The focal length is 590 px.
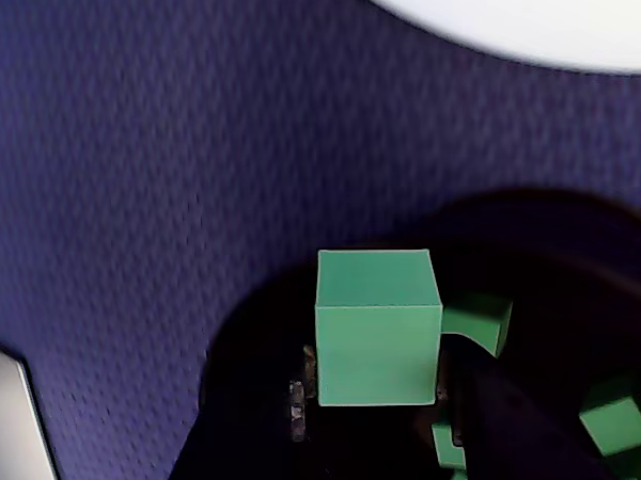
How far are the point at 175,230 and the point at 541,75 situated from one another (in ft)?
0.469

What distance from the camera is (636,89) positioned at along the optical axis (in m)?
0.151

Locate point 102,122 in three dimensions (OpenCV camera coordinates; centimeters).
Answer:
(-8.9, -4.7, 21.6)

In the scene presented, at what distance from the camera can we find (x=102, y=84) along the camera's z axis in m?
0.212

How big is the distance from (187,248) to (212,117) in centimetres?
5.1

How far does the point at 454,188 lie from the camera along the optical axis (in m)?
0.185

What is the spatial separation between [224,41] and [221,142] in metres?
0.037

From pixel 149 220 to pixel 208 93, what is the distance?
0.186ft

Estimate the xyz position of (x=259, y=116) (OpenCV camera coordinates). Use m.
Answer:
(-0.021, -0.042, 0.197)

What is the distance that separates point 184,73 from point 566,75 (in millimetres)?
131

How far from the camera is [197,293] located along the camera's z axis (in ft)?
0.732

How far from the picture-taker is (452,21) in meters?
0.164

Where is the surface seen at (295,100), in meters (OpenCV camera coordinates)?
(-0.009, -0.046, 0.191)

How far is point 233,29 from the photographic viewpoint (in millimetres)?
189

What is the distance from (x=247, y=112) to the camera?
19.7cm

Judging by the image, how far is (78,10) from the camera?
0.666ft

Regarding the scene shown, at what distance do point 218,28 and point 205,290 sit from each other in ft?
0.324

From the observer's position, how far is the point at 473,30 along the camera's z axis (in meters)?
0.163
